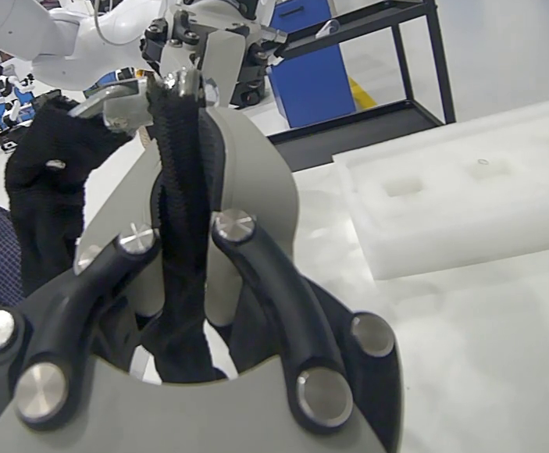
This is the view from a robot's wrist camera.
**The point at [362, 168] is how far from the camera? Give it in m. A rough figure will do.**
0.52 m

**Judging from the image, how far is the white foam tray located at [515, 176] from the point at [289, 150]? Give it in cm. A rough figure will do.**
84 cm

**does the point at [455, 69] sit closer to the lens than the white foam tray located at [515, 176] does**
no

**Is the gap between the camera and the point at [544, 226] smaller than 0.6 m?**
yes

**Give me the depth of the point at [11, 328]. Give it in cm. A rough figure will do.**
7 cm

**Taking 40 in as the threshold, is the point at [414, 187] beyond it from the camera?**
no

